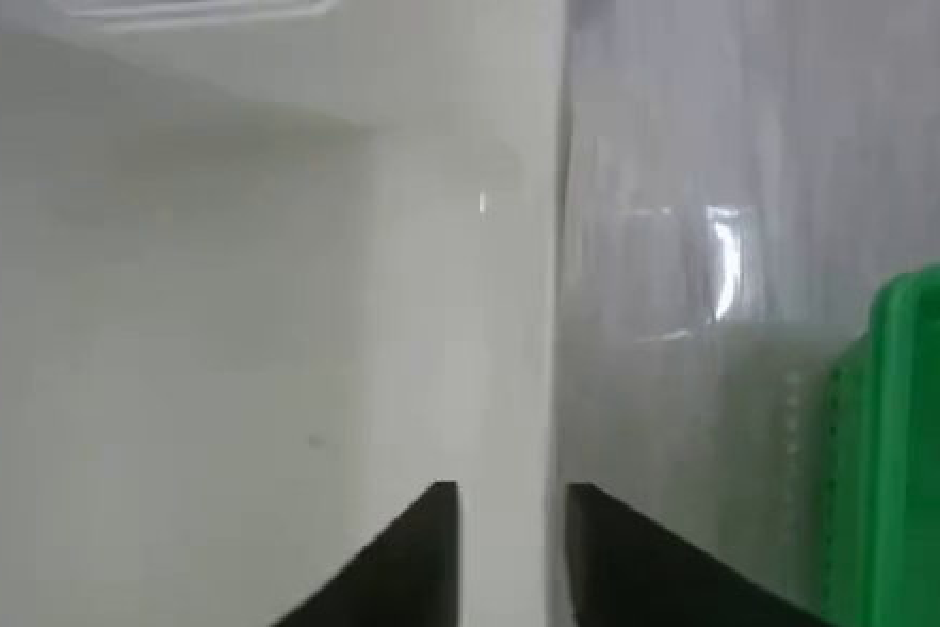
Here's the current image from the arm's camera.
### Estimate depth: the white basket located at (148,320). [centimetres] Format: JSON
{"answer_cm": 25.5}

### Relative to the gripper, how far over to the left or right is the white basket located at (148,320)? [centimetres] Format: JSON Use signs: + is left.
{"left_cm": 12.3}

